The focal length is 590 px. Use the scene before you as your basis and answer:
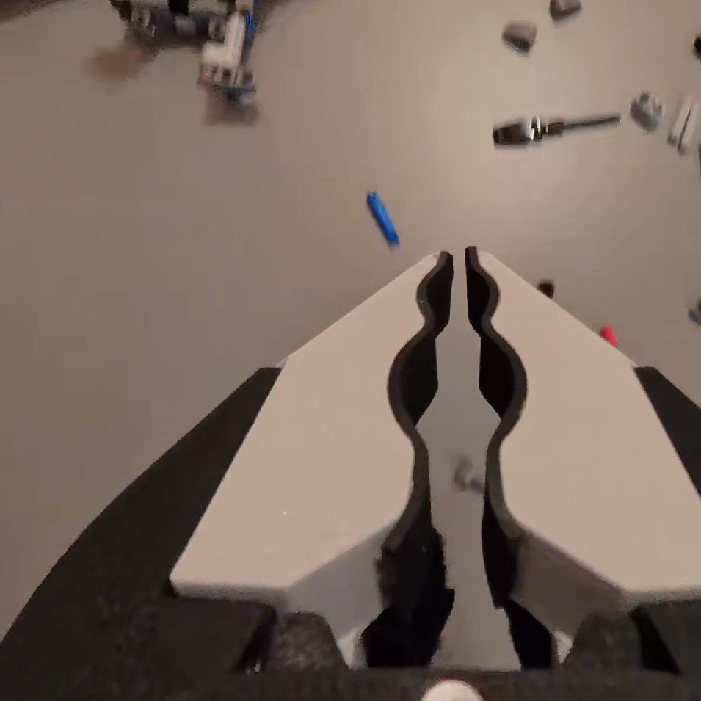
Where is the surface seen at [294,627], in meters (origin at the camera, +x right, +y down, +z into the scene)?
(-0.004, 0.027, 0.063)

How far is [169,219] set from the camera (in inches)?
10.54

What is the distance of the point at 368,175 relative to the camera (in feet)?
0.848

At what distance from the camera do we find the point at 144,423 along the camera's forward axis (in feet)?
0.845

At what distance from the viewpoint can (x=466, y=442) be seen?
238 millimetres

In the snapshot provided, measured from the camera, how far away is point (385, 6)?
268 millimetres

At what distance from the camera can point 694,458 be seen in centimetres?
7.2

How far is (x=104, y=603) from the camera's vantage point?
7.0 cm

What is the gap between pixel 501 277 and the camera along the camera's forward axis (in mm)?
114

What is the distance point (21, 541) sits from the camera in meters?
0.257
